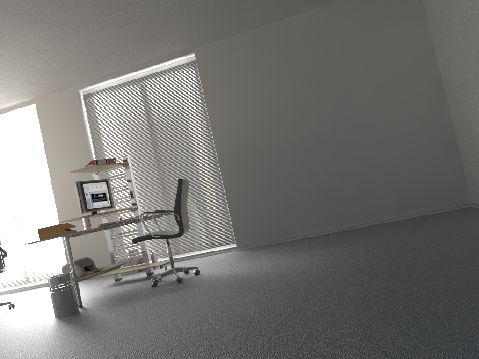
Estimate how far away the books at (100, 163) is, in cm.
522.6
